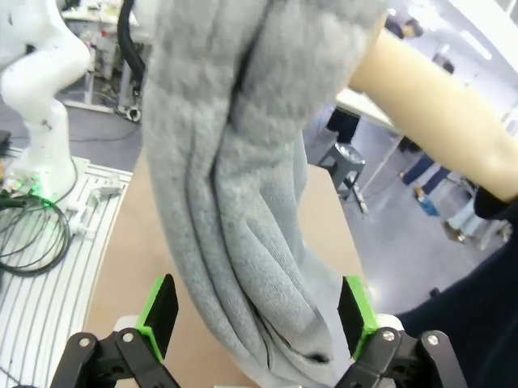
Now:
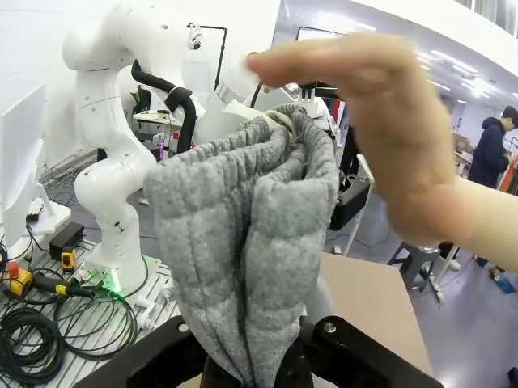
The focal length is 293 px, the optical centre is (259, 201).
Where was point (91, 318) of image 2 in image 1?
[25, 231]
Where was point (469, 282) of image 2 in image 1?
[392, 198]
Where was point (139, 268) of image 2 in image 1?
[68, 171]
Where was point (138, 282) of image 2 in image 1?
[68, 185]
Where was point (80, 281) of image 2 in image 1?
[10, 192]
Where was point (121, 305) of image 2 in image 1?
[52, 212]
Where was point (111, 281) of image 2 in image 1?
[41, 187]
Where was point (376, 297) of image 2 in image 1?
[309, 197]
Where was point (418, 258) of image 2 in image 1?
[343, 166]
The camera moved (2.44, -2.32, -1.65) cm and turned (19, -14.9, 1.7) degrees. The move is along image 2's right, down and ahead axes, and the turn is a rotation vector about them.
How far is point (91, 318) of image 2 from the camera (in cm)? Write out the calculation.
Match in image 1: (25, 231)
Lens distortion: too large to triangulate
Depth by eye ~ 65.3 cm
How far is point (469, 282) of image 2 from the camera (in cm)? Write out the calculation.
Match in image 1: (392, 198)
Lens distortion: too large to triangulate
Depth by eye ~ 234.7 cm
